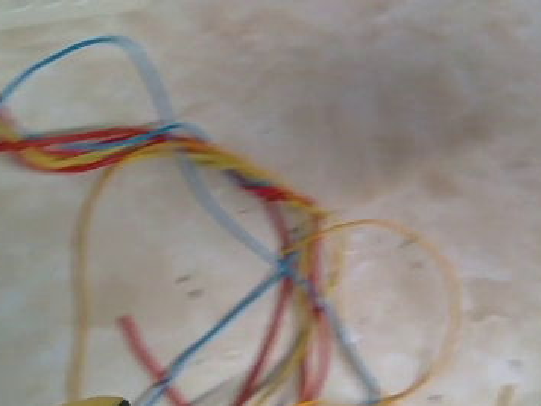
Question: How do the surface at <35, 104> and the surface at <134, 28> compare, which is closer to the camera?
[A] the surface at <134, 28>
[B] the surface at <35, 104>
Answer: B

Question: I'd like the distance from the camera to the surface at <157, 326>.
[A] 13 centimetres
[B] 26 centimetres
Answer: B

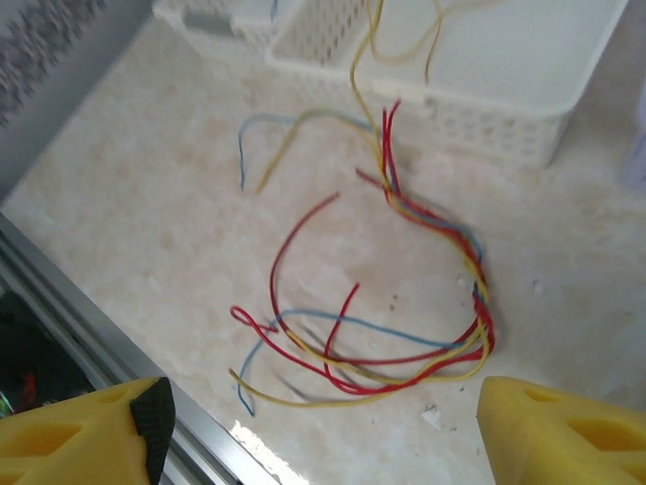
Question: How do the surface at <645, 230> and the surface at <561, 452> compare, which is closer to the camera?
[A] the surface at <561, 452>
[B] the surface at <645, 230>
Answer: A

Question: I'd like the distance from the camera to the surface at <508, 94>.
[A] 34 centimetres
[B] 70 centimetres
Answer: A

